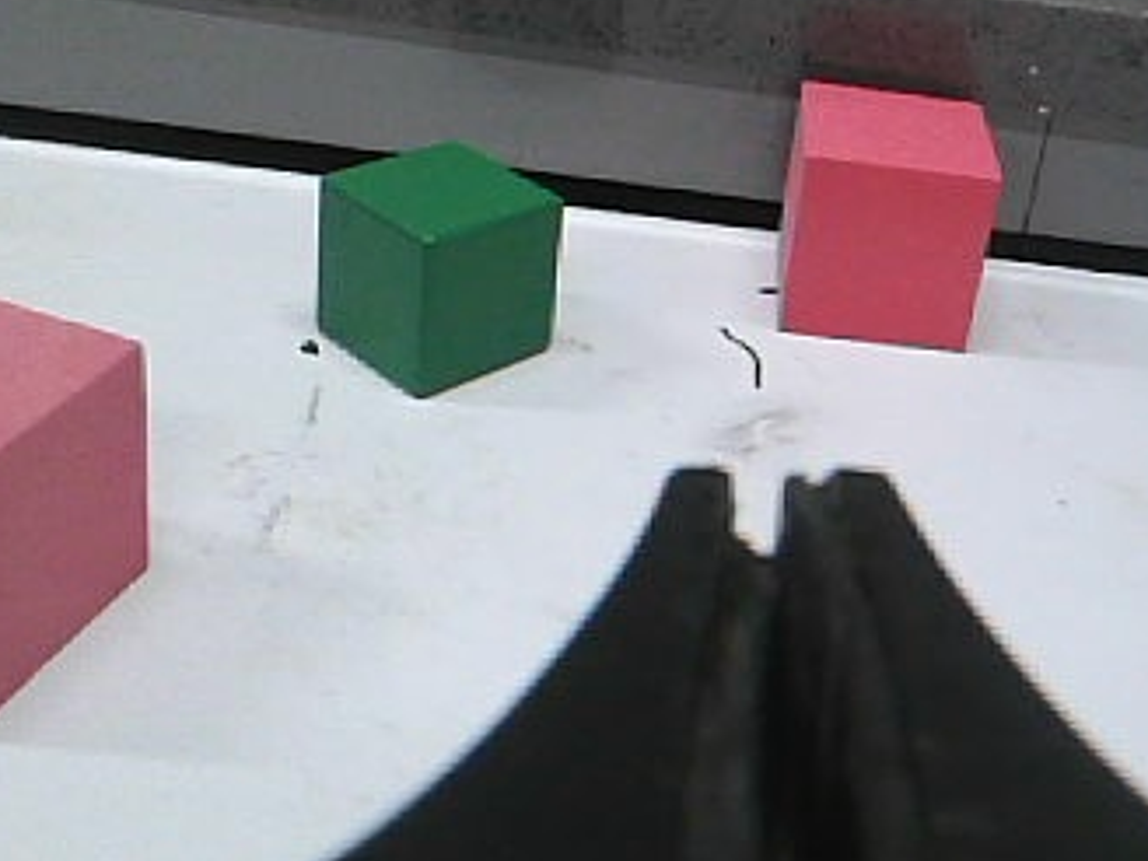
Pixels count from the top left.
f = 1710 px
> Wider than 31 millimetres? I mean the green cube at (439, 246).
Yes.
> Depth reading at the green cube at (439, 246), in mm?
445
